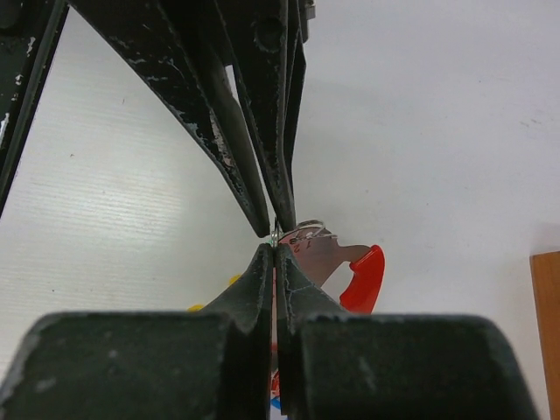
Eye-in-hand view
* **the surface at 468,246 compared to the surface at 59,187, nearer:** the surface at 59,187
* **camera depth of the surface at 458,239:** 11.7 inches
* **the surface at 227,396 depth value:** 1.5 inches
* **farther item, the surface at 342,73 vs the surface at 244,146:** the surface at 342,73
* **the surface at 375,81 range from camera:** 12.8 inches
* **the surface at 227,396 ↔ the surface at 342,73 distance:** 12.9 inches
